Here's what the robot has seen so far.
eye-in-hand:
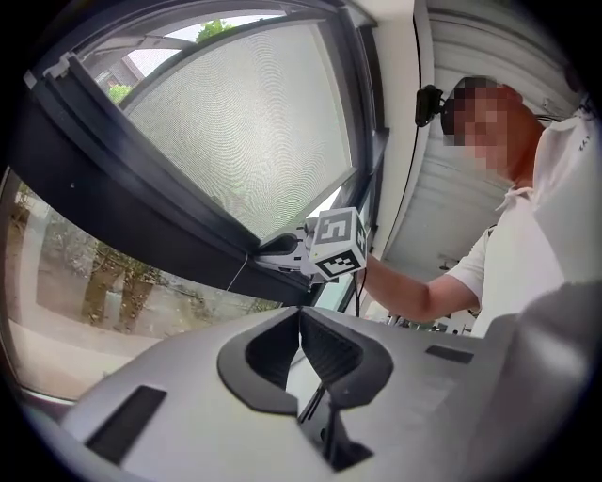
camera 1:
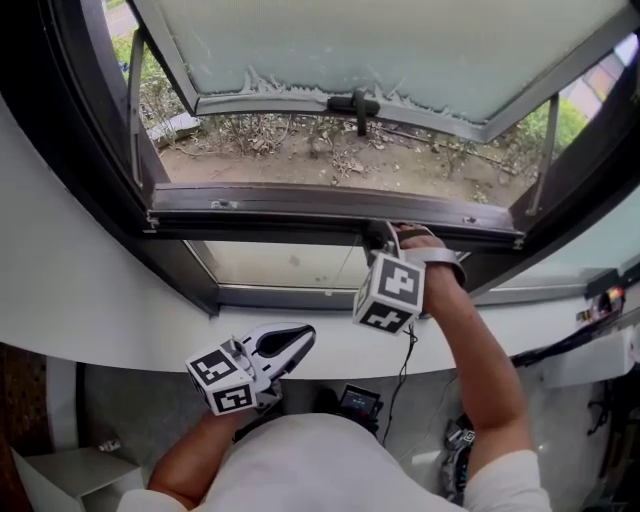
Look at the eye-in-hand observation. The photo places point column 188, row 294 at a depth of 1.375 m.
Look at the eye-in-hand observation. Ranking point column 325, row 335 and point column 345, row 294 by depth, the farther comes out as point column 345, row 294.
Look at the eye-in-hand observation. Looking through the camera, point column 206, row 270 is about 0.204 m away.
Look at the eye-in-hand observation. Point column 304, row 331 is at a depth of 0.095 m.
